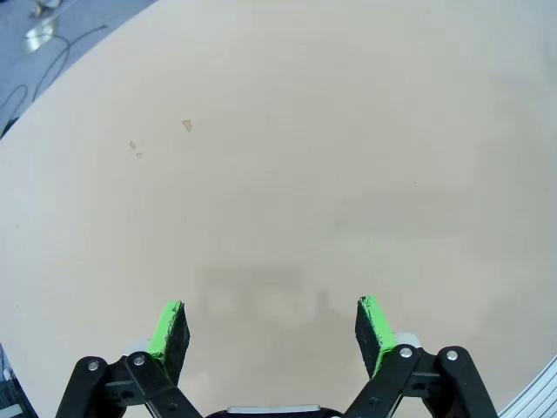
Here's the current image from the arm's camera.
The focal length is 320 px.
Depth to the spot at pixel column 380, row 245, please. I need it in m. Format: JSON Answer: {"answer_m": 0.235}
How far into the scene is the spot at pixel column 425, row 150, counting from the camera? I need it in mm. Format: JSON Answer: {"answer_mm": 239}
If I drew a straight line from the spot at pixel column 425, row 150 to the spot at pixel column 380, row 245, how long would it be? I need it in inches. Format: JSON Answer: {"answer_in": 3.5}
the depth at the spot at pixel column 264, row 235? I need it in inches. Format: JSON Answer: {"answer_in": 9.7}
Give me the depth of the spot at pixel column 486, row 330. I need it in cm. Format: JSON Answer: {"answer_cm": 21.5}
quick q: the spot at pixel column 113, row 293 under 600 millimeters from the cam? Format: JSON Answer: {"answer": true}
